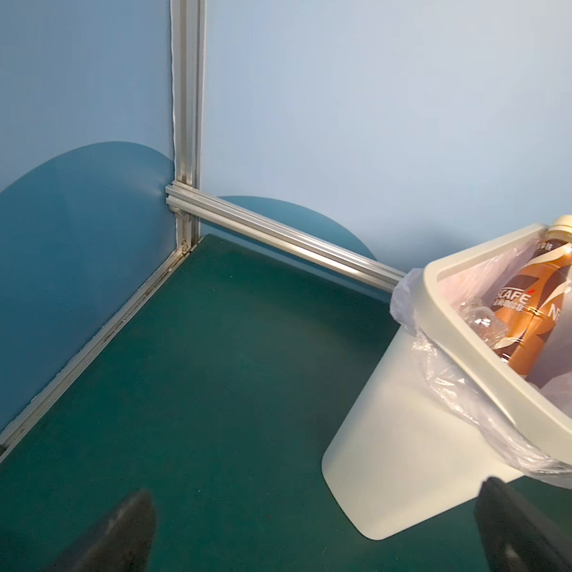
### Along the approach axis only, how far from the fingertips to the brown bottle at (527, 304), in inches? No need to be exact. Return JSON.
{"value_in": 8}

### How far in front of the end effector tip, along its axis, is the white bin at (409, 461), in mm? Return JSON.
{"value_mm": 114}

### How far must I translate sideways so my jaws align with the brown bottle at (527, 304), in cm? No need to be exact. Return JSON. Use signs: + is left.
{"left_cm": -20}

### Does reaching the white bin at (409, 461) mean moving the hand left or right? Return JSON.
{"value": "right"}

